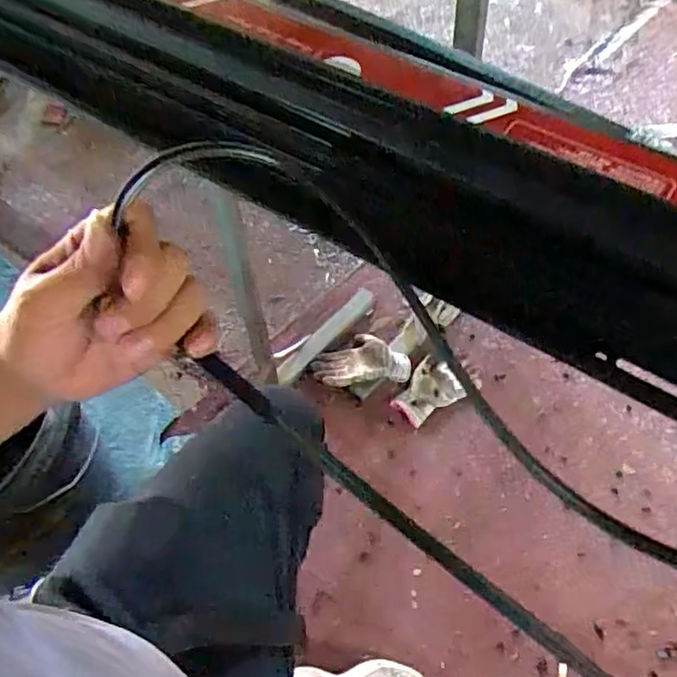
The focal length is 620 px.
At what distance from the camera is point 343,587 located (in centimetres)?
110.3

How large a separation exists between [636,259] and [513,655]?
3.029 feet

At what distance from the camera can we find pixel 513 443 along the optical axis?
0.329 metres

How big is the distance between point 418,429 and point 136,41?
1014 mm

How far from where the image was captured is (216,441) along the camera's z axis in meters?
0.673

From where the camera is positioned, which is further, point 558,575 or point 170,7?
point 558,575

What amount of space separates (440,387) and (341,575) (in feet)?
1.393

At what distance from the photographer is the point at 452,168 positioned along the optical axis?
0.944 ft

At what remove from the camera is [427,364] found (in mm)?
1329

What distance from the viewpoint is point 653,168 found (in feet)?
0.843

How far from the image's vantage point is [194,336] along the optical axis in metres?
0.307

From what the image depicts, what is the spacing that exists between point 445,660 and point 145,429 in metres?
0.715

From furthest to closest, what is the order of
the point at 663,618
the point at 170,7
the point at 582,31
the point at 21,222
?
the point at 582,31
the point at 21,222
the point at 663,618
the point at 170,7

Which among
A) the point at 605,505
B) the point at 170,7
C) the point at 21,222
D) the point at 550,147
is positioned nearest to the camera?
the point at 550,147

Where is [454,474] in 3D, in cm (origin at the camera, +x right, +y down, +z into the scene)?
(22.5, 26.6, 121.3)

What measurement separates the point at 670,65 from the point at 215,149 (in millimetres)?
2221

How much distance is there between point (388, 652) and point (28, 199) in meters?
1.445

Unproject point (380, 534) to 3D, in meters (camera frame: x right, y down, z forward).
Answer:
(0.076, 0.353, 1.122)

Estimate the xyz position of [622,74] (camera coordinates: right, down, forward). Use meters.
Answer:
(0.941, -0.875, 2.061)

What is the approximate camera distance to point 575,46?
206.8 cm

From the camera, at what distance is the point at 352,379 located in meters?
1.316

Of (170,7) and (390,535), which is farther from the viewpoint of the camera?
(390,535)
